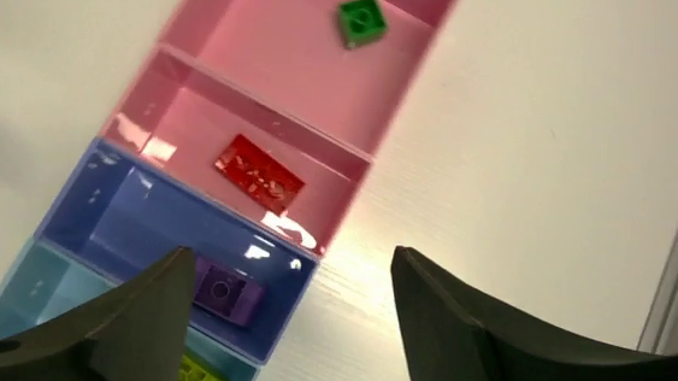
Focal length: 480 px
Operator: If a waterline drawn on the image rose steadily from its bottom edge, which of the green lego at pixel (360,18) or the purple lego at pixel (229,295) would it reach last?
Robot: the green lego
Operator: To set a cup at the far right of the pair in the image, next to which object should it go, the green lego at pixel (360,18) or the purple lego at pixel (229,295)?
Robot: the green lego
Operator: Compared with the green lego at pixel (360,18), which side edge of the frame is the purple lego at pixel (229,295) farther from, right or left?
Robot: right
